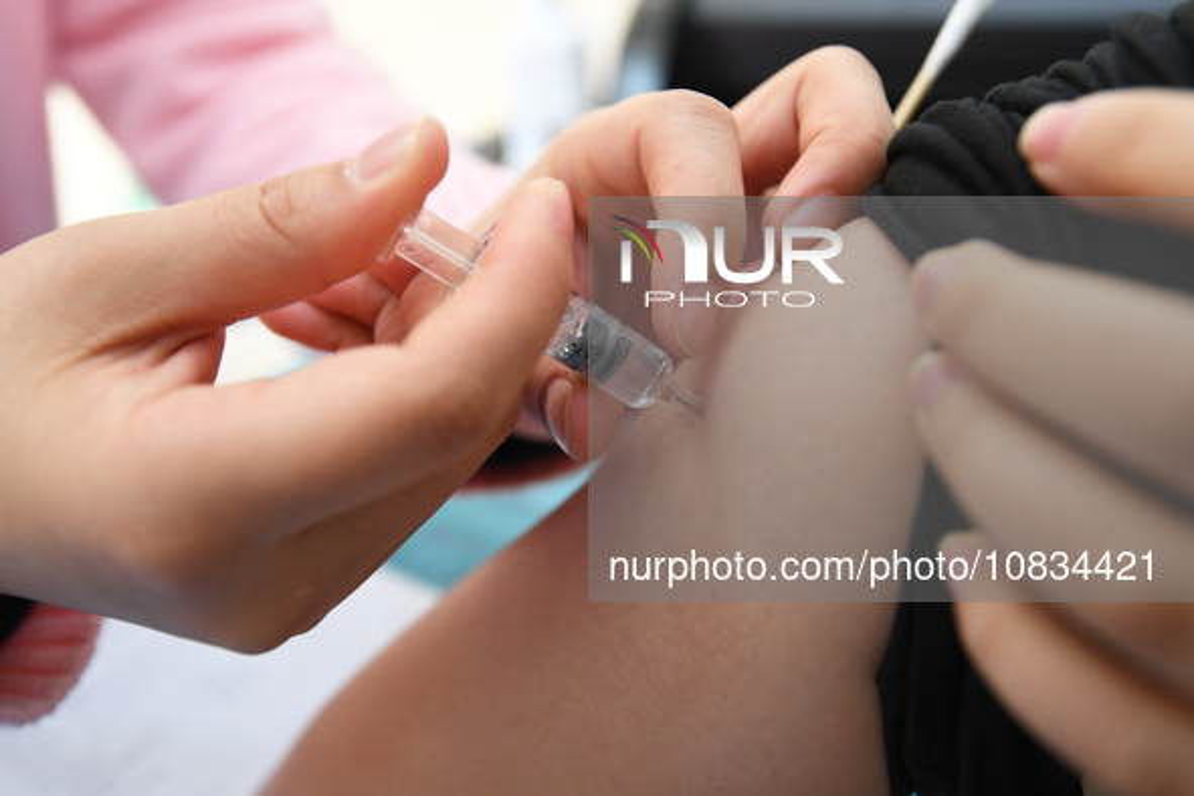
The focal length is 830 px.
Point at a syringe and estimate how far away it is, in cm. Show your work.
Position in the image: (574, 332)
Edges: (405, 227), (704, 409)
Apparent size = √((704 − 405)² + (409 − 227)²) = 350 px
True size ≈ 5.8 cm
Depth = focal length × true size / apparent size = 830 × 5.8 / 350 = 13.8 cm
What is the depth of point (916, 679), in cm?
11.2
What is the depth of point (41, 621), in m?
0.185
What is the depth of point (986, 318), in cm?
9.6
